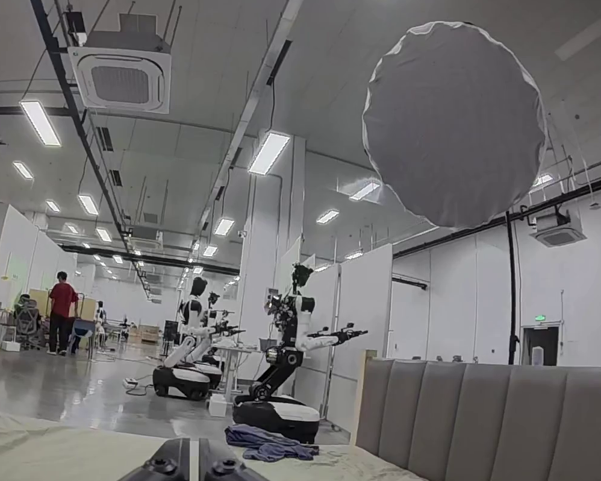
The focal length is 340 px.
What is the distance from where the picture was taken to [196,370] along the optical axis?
4.115m

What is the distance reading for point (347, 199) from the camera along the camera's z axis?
347.69 inches

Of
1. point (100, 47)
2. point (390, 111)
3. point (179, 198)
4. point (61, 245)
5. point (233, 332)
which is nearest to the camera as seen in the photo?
point (390, 111)

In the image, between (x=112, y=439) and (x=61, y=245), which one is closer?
(x=112, y=439)

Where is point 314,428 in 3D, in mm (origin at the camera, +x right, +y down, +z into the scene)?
(192, 1521, 2580)

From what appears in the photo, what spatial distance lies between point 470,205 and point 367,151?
0.542 metres

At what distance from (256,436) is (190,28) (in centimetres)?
560.9

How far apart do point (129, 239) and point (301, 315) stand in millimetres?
6495

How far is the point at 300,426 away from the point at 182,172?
23.078 ft

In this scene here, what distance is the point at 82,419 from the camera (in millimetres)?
2130

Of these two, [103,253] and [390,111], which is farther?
[103,253]

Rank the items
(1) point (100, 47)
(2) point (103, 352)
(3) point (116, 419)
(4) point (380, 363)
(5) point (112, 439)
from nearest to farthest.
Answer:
1. (5) point (112, 439)
2. (4) point (380, 363)
3. (3) point (116, 419)
4. (1) point (100, 47)
5. (2) point (103, 352)

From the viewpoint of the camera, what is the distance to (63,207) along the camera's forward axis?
706.2 cm

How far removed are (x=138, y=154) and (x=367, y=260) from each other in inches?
249.09

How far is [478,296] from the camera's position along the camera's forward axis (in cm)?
798.3

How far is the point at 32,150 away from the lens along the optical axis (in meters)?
5.943

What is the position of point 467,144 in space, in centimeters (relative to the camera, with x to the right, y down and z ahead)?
(68.6, -39.2, 129.1)

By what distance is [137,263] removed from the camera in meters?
7.300

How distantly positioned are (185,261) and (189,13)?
5.337m

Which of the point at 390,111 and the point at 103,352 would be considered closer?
the point at 390,111

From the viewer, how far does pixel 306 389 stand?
4.152m

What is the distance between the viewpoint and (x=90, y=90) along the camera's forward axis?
125.15 inches

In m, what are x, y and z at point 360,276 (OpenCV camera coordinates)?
(0.625, 0.350, 3.553)
